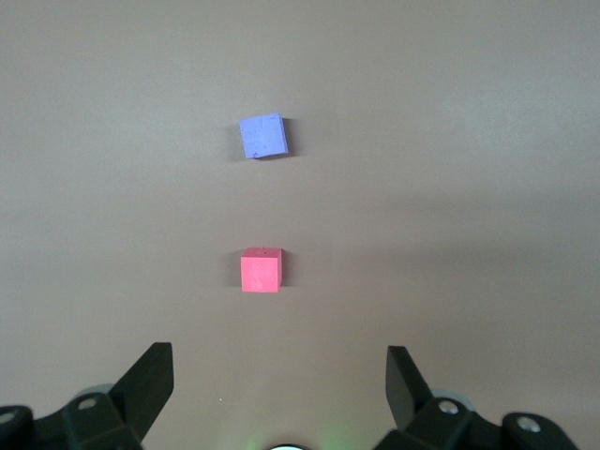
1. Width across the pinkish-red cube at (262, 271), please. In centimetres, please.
Approximately 6.8 centimetres.
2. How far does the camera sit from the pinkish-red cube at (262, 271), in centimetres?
Approximately 58.5 centimetres.
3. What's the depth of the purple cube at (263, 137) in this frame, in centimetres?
Approximately 54.5 centimetres.
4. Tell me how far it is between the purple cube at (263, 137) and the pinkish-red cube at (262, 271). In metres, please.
Approximately 0.210 metres.
